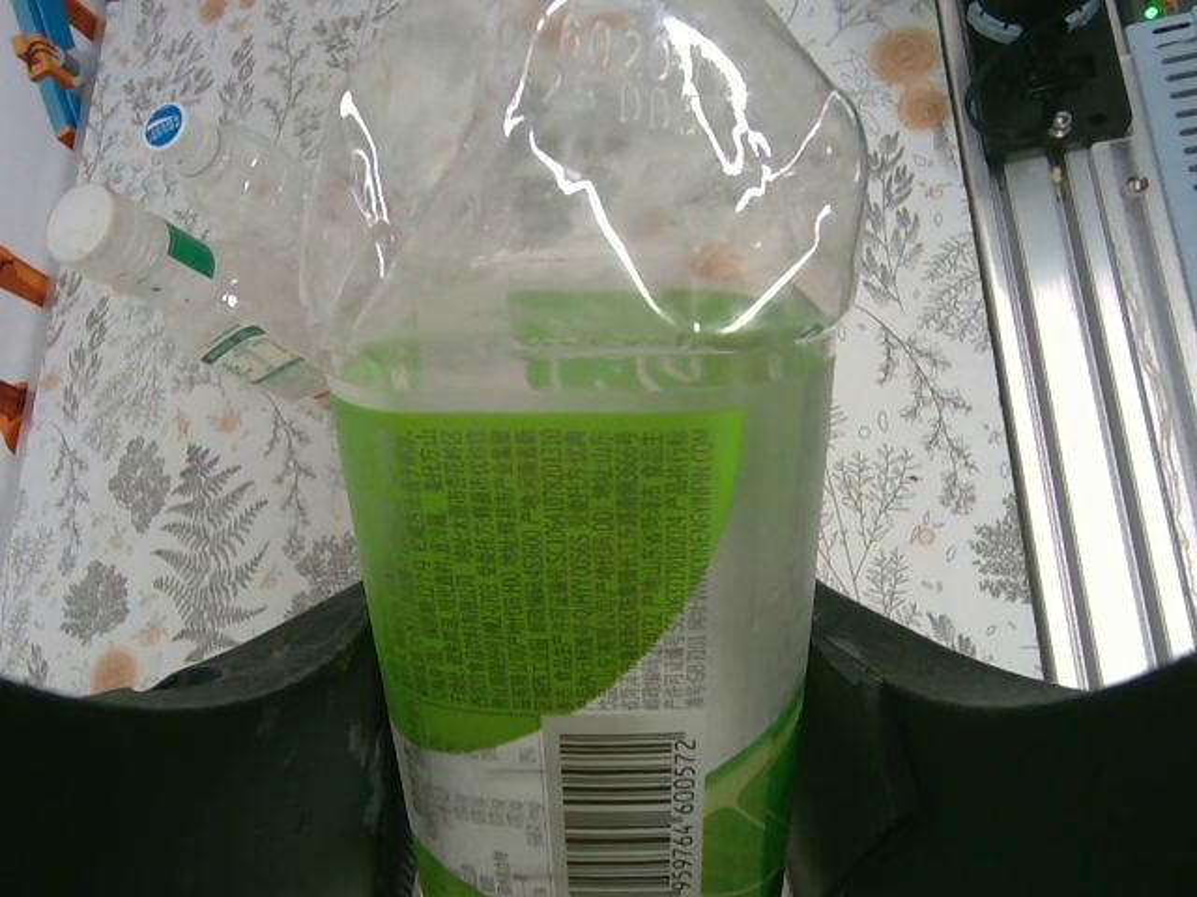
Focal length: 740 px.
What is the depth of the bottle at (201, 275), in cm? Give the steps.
Actual size ≈ 5.4 cm
Edge pixels: (175, 337), (217, 241)
Size in the image = √((217 − 175)² + (337 − 241)²) = 105 px
Depth = focal length × actual size ÷ size in the image = 740 × 5.4 ÷ 105 = 38.1 cm
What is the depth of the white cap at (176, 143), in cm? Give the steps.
Actual size ≈ 2.9 cm
Edge pixels: (165, 159), (197, 116)
Size in the image = √((197 − 165)² + (159 − 116)²) = 54 px
Depth = focal length × actual size ÷ size in the image = 740 × 2.9 ÷ 54 = 39.7 cm
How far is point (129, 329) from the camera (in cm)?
58.4
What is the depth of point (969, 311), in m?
0.40
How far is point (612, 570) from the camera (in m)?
0.07
